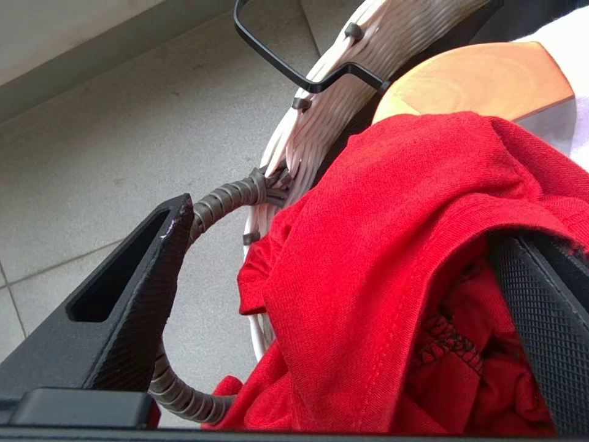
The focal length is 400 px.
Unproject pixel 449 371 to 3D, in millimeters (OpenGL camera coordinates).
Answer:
(48, -47, -122)

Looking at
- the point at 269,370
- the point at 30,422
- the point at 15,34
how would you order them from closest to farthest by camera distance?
the point at 30,422 → the point at 269,370 → the point at 15,34

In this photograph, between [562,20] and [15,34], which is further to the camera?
[15,34]

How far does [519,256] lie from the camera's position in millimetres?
99

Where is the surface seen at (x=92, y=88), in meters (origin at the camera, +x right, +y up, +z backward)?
(-0.285, 0.187, -0.573)

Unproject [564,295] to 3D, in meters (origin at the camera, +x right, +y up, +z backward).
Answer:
(0.057, -0.016, -0.083)

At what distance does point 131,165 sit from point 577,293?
1.902 feet

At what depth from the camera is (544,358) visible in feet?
0.290

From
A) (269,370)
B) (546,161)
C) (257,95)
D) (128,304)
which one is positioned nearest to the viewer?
(128,304)

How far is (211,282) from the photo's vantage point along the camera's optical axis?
582mm

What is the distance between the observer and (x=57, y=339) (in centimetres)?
7.7

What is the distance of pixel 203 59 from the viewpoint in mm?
549

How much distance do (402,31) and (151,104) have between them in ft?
1.444

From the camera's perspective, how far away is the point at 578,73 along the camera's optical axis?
0.172 metres

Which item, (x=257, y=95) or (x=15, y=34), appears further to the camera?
(x=257, y=95)

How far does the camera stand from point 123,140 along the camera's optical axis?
0.576 meters

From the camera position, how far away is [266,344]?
0.713 feet

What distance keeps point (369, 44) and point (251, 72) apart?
1.201 ft

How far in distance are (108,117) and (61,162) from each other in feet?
0.325

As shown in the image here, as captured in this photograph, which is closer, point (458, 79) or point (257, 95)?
point (458, 79)

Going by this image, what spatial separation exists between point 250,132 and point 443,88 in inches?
15.40

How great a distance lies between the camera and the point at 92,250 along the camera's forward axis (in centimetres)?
59.5

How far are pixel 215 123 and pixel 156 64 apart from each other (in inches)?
4.63
